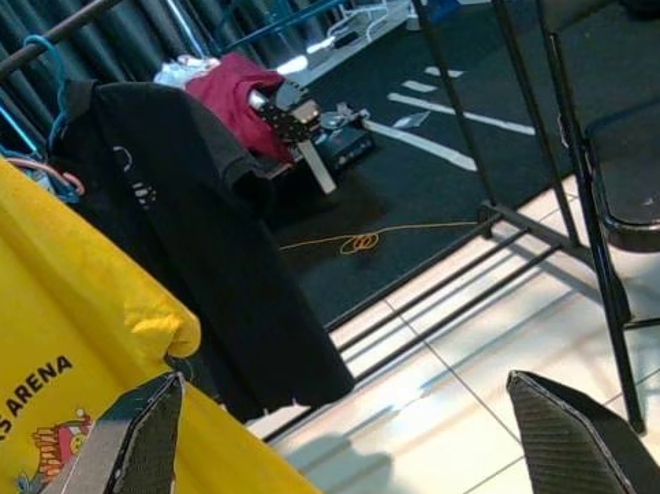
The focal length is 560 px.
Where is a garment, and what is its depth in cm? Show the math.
Position in the image: (164, 220)
Opposite edges: (86, 83), (330, 401)
Apparent span = sqrt((330 - 86)**2 + (401 - 83)**2) = 401 px
Physical span ~ 64.4 cm
Depth = focal length * physical span / apparent span = 560 * 64.4 / 401 = 89.9 cm
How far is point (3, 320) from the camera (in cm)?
38.2
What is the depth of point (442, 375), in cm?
123.4
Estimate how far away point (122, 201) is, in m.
0.81
